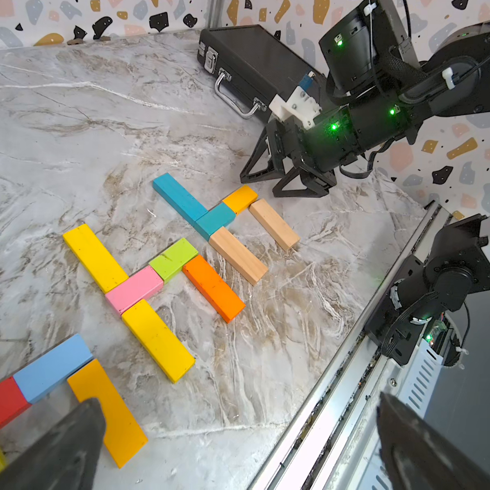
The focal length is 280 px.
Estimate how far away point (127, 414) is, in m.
0.26
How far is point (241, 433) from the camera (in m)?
0.29
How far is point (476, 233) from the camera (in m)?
0.32
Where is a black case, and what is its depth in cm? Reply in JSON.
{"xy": [267, 70], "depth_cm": 57.0}
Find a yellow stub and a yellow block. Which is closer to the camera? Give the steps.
Yellow stub: pixel (86, 246), depth: about 32.7 cm
Yellow block: pixel (89, 381), depth: about 26.3 cm
Depths: 26.3 < 32.7
Answer: yellow block
